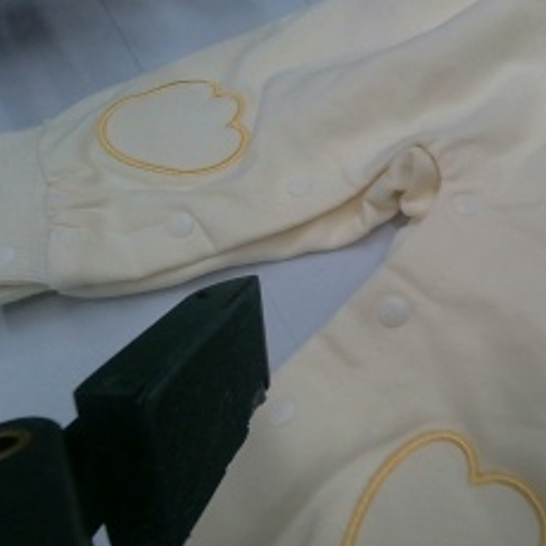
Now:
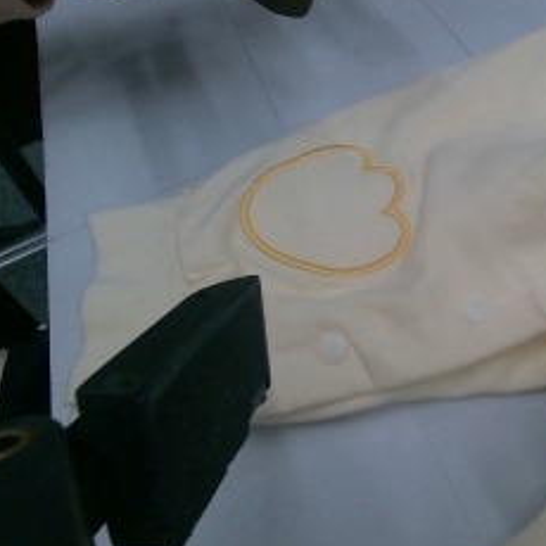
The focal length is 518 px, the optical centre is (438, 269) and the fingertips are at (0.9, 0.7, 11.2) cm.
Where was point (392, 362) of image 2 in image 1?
[230, 228]
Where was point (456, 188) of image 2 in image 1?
[284, 99]
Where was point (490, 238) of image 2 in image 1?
[311, 133]
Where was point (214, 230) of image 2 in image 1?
[72, 144]
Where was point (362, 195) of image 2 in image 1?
[209, 115]
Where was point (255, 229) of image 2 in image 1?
[112, 143]
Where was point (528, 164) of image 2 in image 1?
[340, 77]
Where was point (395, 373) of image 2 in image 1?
[233, 236]
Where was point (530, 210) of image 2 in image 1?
[341, 107]
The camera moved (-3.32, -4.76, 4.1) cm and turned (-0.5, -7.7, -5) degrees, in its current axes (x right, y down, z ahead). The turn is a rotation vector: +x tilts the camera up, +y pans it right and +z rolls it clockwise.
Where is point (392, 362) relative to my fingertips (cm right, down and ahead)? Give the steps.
In image 1: (230, 228)
Lens distortion: small
Corrected for the turn = (230, 228) rotated by (0.5, 7.7, 5) degrees = (311, 211)
Parallax in y = 211 - 362 = -151 px
Pixels from centre = 211 - 269 = -58 px
Depth = (focal length * move down - pixels from centre * move ahead) / parallax = (518 * (-4.76) - (-58) * 4.1) / (-151) = (-2465.68 - (-237.8)) / (-151) = -2227.88 / (-151) = 14.8 cm
Right of the camera = (x - centre x) * depth / focal length = (392 - 438) * 14.8 / 518 = -1.3 cm
Down from the camera = (y - centre y) * depth / focal length = (362 - 269) * 14.8 / 518 = 2.7 cm
From the fingertips = (right, down, depth) - fingertips = (-1.3, 2.7, 14.8) - (0.9, 0.7, 11.2) = (-2.2, 2.0, 3.6) cm
Would the fingertips close on that exact spot? no
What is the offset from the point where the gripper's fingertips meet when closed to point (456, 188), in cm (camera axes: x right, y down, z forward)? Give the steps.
In image 1: (284, 99)
Lens distortion: small
Corrected for the turn = (284, 99) rotated by (0.5, 7.7, 5) degrees = (372, 89)
Parallax in y = 89 - 188 = -99 px
Pixels from centre = 89 - 269 = -180 px
Depth = (focal length * move down - pixels from centre * move ahead) / parallax = (518 * (-4.76) - (-180) * 4.1) / (-99) = (-2465.68 - (-738)) / (-99) = -1727.68 / (-99) = 17.5 cm
Right of the camera = (x - centre x) * depth / focal length = (456 - 438) * 17.5 / 518 = 0.6 cm
Down from the camera = (y - centre y) * depth / focal length = (188 - 269) * 17.5 / 518 = -2.7 cm
From the fingertips = (right, down, depth) - fingertips = (0.6, -2.7, 17.5) - (0.9, 0.7, 11.2) = (-0.3, -3.4, 6.3) cm
Would the fingertips close on that exact spot? no
